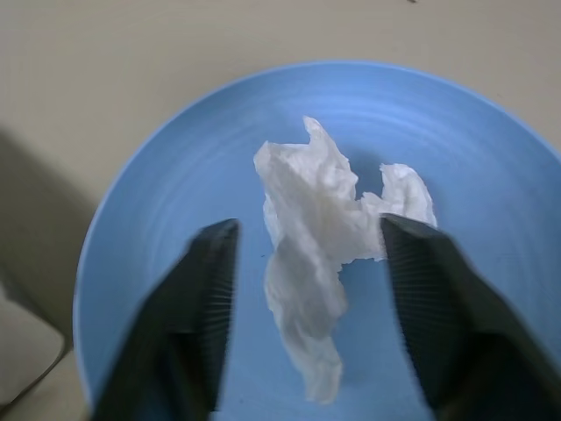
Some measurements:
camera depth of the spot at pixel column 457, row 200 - 15 centimetres
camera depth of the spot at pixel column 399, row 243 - 9 centimetres
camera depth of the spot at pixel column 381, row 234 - 10 centimetres
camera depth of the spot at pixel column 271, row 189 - 12 centimetres
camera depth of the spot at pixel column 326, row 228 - 12 centimetres
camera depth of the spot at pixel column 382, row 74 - 17 centimetres
